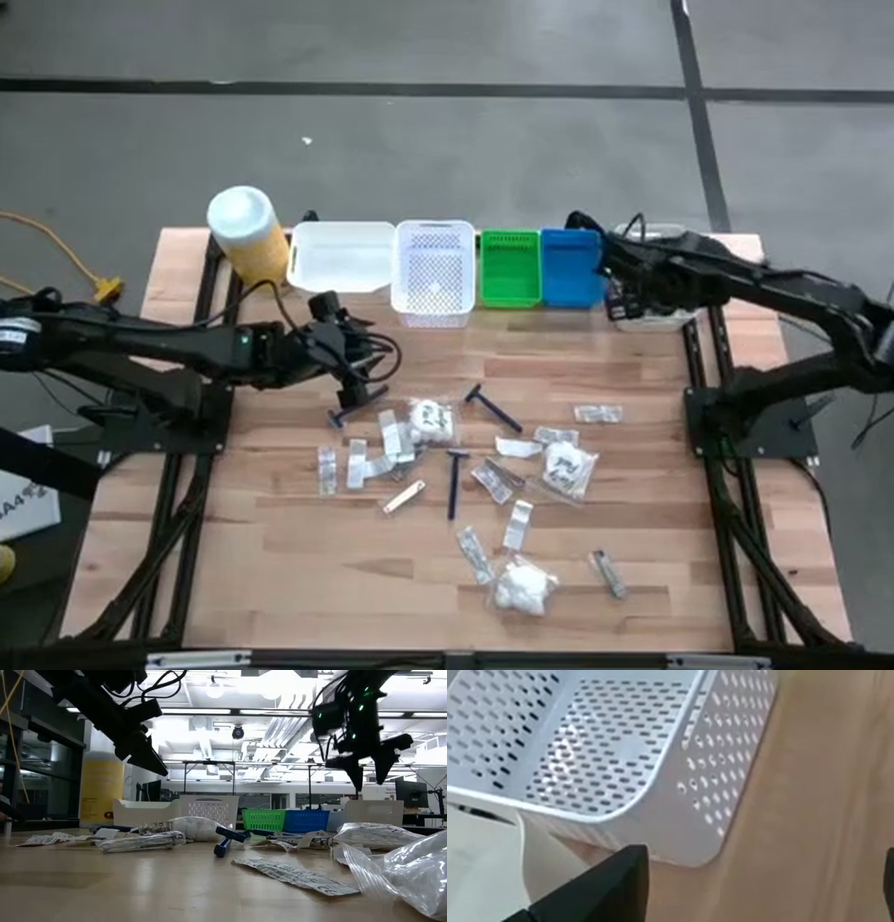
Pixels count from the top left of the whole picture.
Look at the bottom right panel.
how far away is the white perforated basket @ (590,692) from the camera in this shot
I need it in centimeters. 36.3cm
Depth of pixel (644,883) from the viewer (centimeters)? 10.3cm
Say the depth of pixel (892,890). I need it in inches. 3.9in
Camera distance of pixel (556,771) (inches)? 13.5in
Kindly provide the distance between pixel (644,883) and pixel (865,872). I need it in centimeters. 14.9cm
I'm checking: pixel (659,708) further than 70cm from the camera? no
